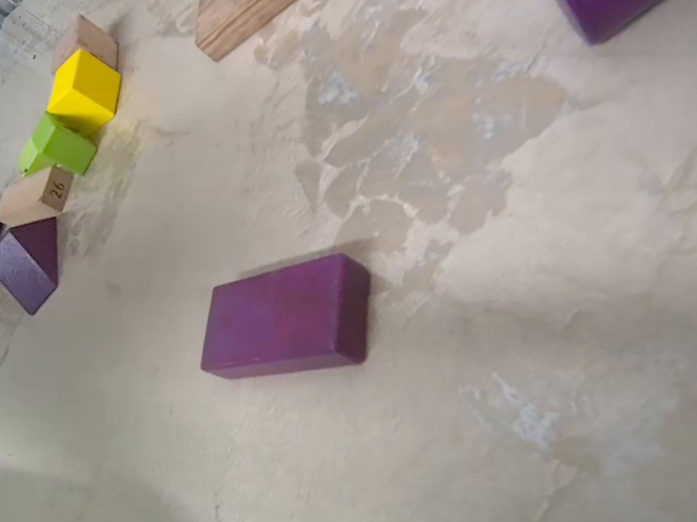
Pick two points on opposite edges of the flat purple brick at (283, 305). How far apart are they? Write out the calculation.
Real span ≈ 3.2 cm
Opposite edges: (279, 267), (291, 372)
Span in the image = sqrt((291 - 279)^2 + (372 - 267)^2) = 106 px
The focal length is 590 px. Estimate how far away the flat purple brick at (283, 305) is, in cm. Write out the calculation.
Distance from the camera = focal length * real span / span in the image = 590 * 3.2 / 106 = 17.8 cm
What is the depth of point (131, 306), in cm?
27.4
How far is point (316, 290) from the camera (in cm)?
17.7
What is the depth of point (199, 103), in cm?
29.5
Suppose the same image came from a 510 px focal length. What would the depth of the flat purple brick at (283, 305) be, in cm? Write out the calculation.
Distance from the camera = focal length * real span / span in the image = 510 * 3.2 / 106 = 15.4 cm
